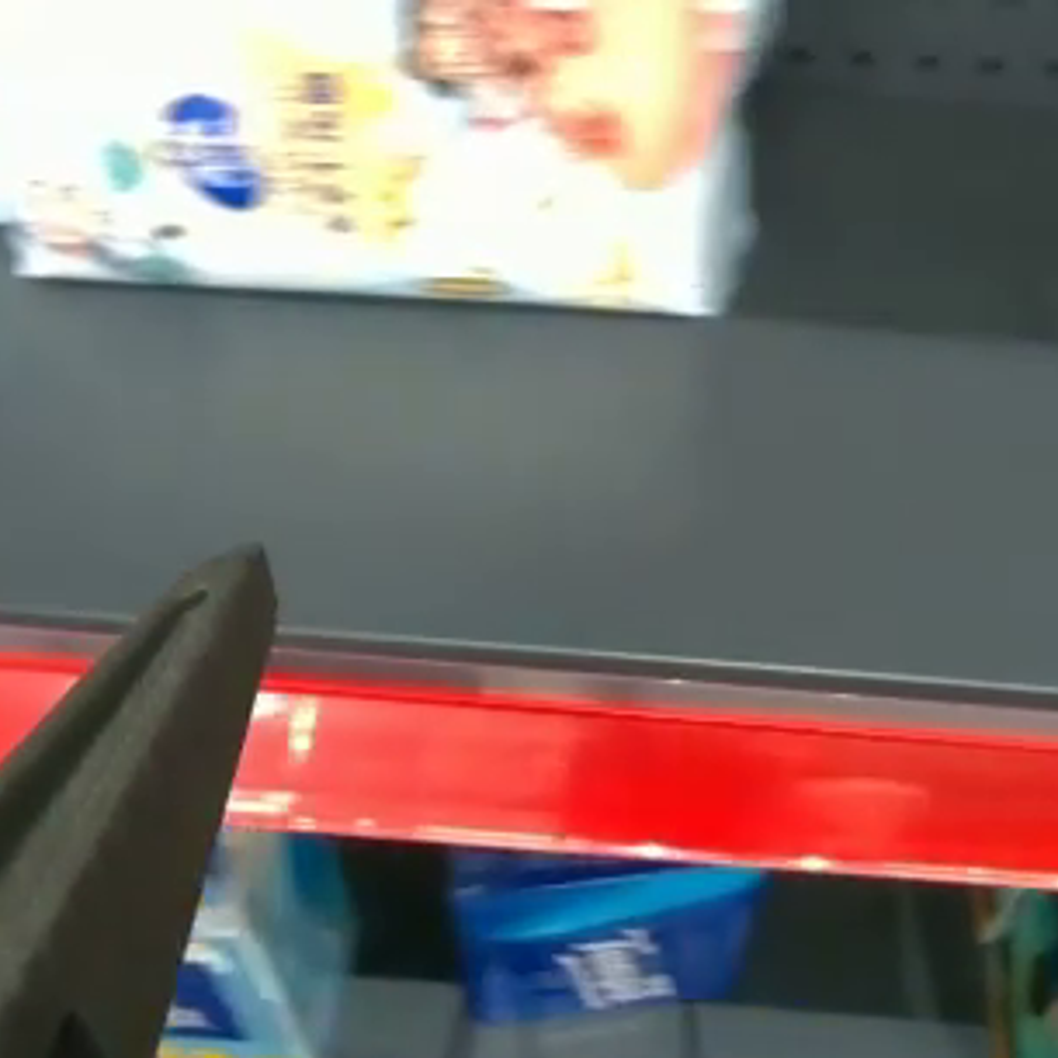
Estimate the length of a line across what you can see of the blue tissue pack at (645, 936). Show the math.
Actual size ≈ 14.3 cm
Edge pixels: (459, 936), (747, 936)
Size in the image = 747 − 459 = 288 px
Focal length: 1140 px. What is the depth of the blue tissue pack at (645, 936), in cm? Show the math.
Depth = focal length × actual size ÷ size in the image = 1140 × 14.3 ÷ 288 = 56.6 cm
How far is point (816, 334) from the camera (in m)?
0.339
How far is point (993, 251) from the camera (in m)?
0.372
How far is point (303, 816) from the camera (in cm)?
27.1
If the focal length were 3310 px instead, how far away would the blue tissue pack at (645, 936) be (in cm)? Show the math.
Depth = focal length × actual size ÷ size in the image = 3310 × 14.3 ÷ 288 = 164.4 cm
